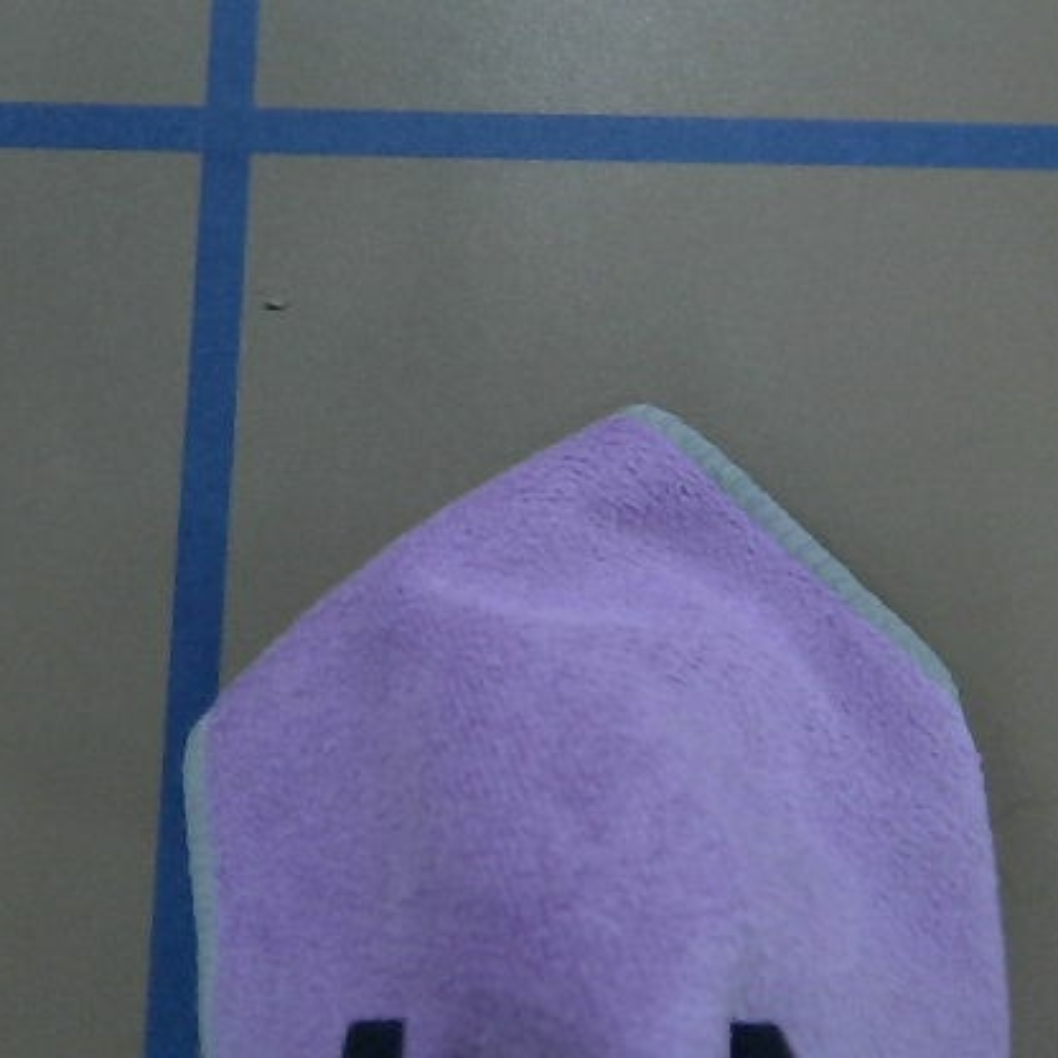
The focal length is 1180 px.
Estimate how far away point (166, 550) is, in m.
0.234
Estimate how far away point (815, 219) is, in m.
0.247
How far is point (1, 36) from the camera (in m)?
0.250
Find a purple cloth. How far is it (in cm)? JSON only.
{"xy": [583, 784], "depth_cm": 16.9}
